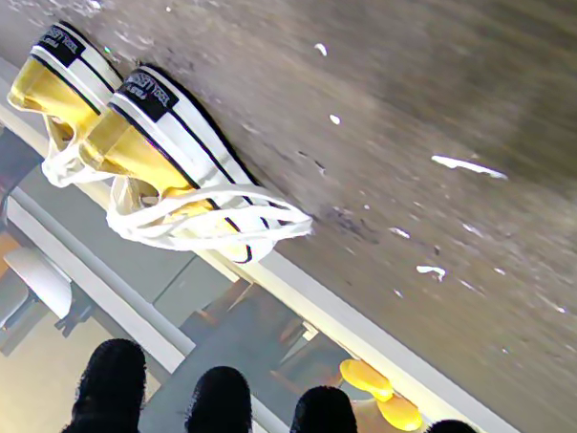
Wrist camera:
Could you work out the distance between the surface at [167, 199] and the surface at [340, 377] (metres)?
Roughly 0.303m.
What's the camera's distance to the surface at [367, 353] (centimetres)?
Close to 52.3cm.
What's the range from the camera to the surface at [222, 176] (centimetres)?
Estimated at 31.4cm.
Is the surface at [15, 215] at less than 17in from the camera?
no
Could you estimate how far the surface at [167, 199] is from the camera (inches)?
It's 12.2in away.
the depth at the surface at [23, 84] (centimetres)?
About 34.5cm.
